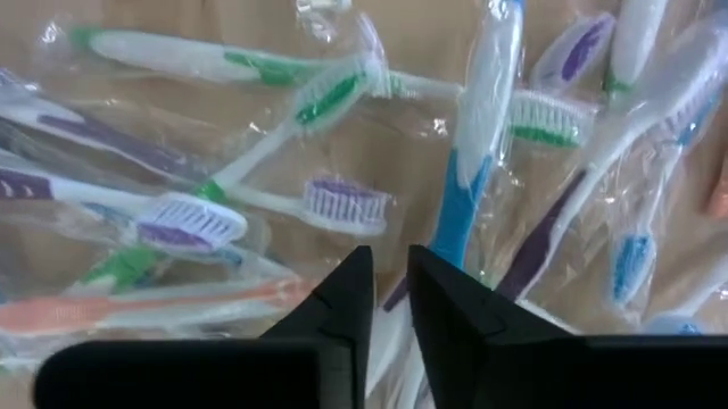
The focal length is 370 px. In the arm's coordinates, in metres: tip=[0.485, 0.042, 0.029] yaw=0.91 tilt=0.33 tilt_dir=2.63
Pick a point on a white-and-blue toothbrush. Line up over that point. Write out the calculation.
White-and-blue toothbrush: pixel (494, 61)
Where the gripper would land: (395, 249)
Gap right in the picture ~ 0.030 m
Gap up in the picture ~ 0.061 m
Picture right, in the arm's axes = (cos(yaw), sin(yaw)) = (cos(0.91), sin(0.91)) = (0.614, 0.790)
Picture up, in the arm's axes = (-sin(yaw), cos(yaw)) = (-0.790, 0.614)
Move = gap right * picture right + gap up * picture up = 0.030 * (0.614, 0.790) + 0.061 * (-0.790, 0.614) = (-0.030, 0.061) m
New position = tip + move = (0.485, 0.042) + (-0.030, 0.061) = (0.455, 0.103) m
Length of the move = sqrt((-0.030)**2 + 0.061**2) = 0.068 m
Lined up before moving (within 0.02 m)? 0.068 >= 0.02, so no
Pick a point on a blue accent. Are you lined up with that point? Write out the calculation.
Blue accent: pixel (630, 260)
Where the gripper would land: (395, 249)
Gap right in the picture ~ 0.084 m
Gap up in the picture ~ -0.004 m
Picture right, in the arm's axes = (cos(yaw), sin(yaw)) = (cos(0.91), sin(0.91)) = (0.614, 0.790)
Picture up, in the arm's axes = (-sin(yaw), cos(yaw)) = (-0.790, 0.614)
Move = gap right * picture right + gap up * picture up = 0.084 * (0.614, 0.790) + (-0.004) * (-0.790, 0.614) = (0.055, 0.064) m
New position = tip + move = (0.485, 0.042) + (0.055, 0.064) = (0.540, 0.106) m
Length of the move = sqrt(0.055**2 + 0.064**2) = 0.084 m
Lined up (within 0.02 m)? 0.084 >= 0.02, so no
